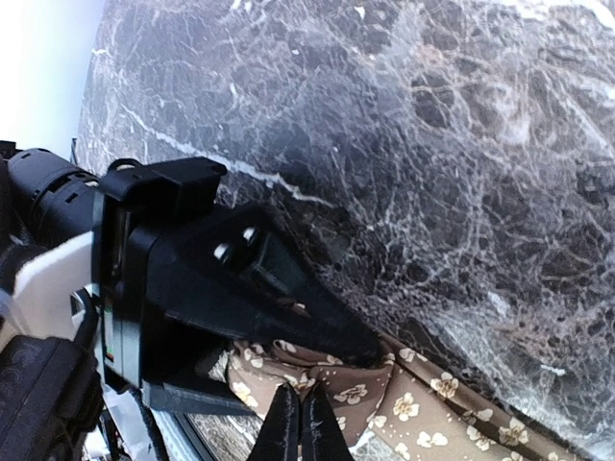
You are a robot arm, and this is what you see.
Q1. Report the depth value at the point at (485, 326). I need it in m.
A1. 0.09

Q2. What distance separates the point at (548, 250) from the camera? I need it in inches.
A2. 3

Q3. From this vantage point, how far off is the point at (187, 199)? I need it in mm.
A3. 113

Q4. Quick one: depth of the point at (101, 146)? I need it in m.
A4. 0.36

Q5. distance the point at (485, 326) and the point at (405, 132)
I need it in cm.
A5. 7

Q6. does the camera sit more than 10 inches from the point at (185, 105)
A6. No

